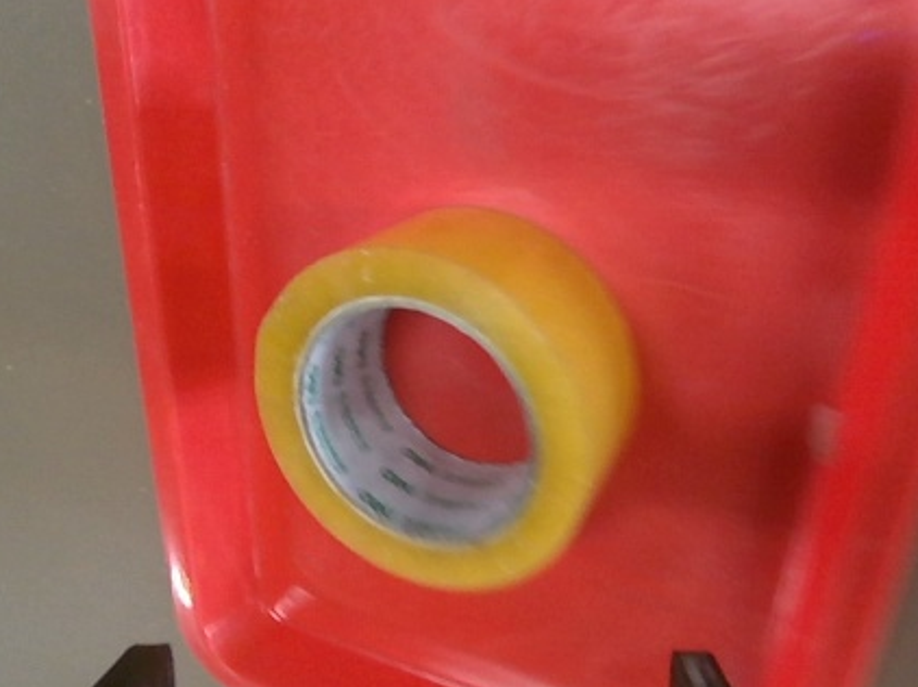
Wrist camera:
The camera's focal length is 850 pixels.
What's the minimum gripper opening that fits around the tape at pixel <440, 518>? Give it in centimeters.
That'd be about 12.0 centimeters.
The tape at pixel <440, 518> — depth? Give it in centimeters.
Roughly 27.6 centimeters from the viewpoint.
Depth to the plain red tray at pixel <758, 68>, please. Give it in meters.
0.216 meters, roughly.
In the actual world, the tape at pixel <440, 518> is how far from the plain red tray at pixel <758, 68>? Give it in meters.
It comes to 0.164 meters.
